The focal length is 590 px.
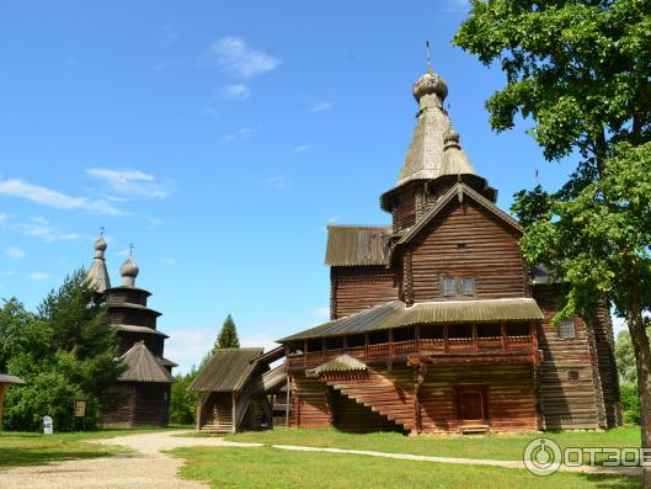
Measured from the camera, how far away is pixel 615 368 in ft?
115

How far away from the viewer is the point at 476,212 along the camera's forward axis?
3091cm

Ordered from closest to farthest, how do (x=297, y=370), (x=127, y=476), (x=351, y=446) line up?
(x=127, y=476)
(x=351, y=446)
(x=297, y=370)

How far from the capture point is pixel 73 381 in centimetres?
4057

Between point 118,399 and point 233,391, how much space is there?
1709 cm

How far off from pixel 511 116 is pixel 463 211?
1540cm

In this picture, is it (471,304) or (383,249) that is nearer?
(471,304)

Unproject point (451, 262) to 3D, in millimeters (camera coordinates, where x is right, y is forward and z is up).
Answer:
(6488, 30584, -954)

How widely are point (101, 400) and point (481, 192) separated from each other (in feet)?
104

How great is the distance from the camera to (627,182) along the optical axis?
12657 millimetres

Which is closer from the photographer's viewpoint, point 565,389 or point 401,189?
point 565,389

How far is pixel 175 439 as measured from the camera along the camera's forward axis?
31556mm

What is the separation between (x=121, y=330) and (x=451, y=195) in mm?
37089

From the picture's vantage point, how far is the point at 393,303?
3483 cm

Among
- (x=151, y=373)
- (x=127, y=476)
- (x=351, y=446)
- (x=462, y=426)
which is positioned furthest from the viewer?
(x=151, y=373)

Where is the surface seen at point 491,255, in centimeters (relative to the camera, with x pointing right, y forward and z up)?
(852, 3030, -57)

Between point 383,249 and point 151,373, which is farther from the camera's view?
point 151,373

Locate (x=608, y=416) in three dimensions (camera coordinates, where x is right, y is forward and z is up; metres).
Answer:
(16.39, 34.09, -9.97)

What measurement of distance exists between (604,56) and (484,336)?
1858 centimetres

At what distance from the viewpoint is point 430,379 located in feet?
94.3

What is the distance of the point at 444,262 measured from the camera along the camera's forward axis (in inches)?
1206

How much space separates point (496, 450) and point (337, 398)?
13826 mm

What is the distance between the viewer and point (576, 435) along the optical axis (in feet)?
89.2
